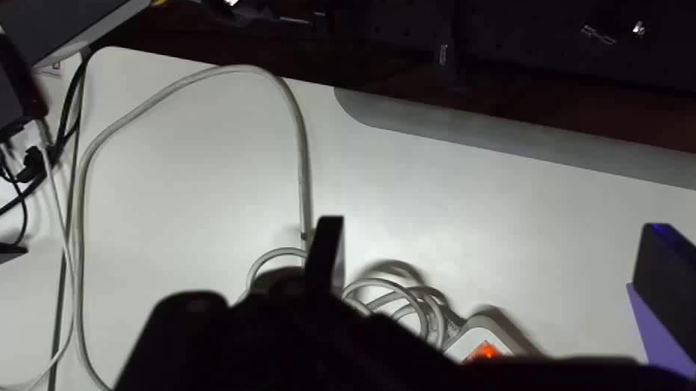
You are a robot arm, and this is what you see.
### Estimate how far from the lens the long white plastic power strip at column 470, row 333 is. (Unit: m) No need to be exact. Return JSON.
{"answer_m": 0.56}

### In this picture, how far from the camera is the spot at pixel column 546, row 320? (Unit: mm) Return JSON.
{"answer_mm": 571}

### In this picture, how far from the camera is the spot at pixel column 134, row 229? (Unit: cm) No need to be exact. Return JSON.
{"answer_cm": 70}

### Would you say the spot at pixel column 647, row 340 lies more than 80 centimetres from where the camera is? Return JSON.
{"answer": false}

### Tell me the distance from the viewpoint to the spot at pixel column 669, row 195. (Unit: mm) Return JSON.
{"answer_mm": 517}

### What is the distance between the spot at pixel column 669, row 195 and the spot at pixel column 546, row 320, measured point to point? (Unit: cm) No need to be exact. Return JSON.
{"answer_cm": 18}

